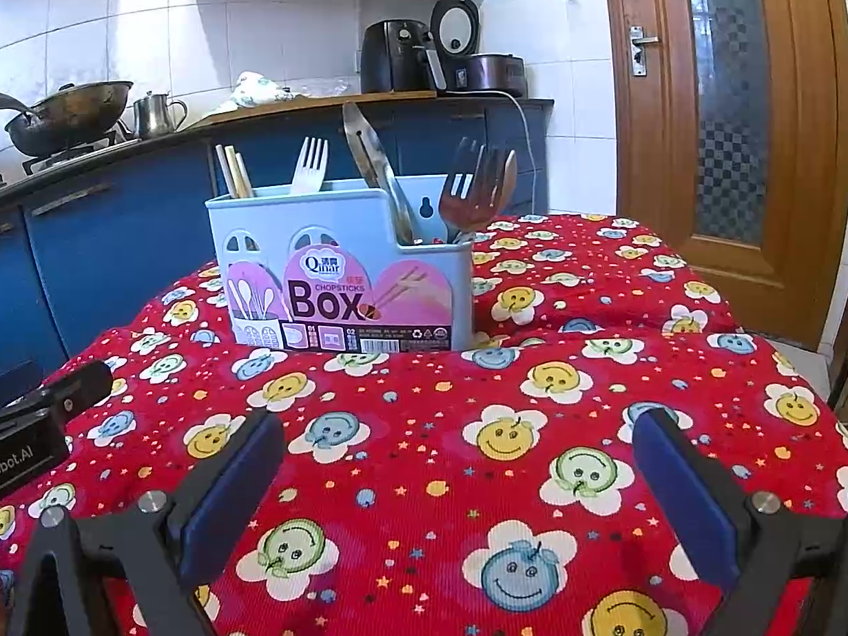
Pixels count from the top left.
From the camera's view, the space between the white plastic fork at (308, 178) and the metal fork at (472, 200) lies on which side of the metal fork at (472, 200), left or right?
left
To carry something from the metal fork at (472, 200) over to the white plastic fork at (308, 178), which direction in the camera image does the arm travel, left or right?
left
